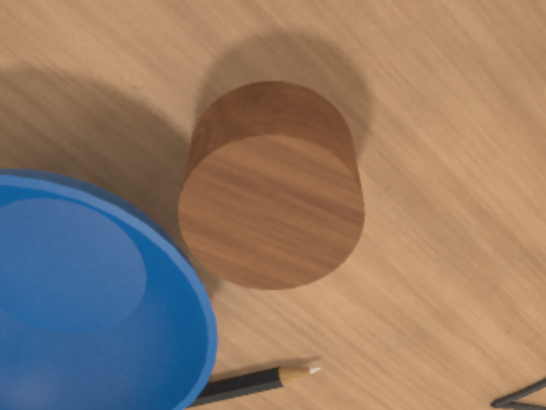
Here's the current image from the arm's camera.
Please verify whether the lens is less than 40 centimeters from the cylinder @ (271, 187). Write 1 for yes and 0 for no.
1
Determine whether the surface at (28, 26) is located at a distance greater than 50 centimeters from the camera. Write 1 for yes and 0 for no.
0
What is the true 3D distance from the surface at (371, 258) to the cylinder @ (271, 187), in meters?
0.069 meters
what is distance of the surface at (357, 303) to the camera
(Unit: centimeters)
25.1 centimeters
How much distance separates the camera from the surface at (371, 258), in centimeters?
24.0 centimeters
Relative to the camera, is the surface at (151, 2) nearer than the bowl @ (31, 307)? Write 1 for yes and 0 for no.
1
